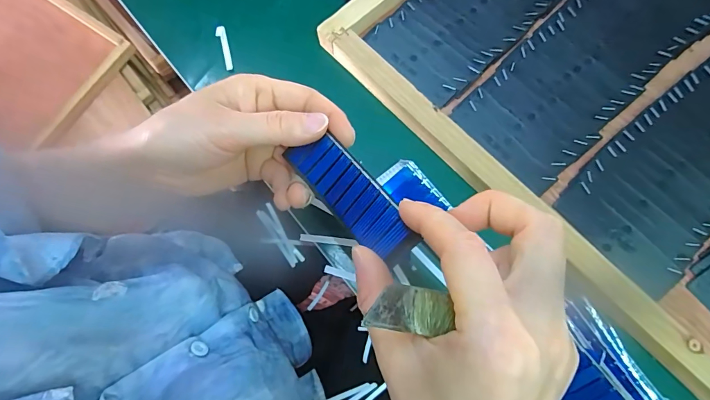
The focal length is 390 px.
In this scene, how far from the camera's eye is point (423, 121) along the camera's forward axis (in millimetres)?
300

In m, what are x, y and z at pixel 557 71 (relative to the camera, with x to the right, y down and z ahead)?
(0.166, -0.105, 0.322)

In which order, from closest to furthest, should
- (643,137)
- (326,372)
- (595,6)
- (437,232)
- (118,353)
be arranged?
(437,232) → (118,353) → (643,137) → (595,6) → (326,372)

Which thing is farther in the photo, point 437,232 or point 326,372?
point 326,372

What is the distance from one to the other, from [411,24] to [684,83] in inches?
8.84

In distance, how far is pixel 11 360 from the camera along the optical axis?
0.610 ft

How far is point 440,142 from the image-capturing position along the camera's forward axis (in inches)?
11.61

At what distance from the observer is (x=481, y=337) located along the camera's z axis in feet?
0.436

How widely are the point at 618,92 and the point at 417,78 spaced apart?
0.159 meters

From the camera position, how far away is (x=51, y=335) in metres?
0.203

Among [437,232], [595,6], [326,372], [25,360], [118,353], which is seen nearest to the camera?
[437,232]

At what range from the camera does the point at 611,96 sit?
0.314 meters

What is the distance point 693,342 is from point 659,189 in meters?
0.108

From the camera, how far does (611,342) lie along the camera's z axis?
259mm

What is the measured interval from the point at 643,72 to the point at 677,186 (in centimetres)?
9.7

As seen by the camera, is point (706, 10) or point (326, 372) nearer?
point (706, 10)

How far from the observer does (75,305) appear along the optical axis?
21.7 centimetres

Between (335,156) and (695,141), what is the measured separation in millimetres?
284

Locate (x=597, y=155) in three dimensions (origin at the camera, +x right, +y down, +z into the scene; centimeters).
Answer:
(18.6, -3.4, 30.2)

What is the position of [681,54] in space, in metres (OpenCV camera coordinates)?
(0.270, -0.120, 0.325)

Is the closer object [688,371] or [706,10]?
[688,371]

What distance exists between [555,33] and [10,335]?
1.377ft

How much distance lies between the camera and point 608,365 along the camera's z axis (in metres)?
0.254
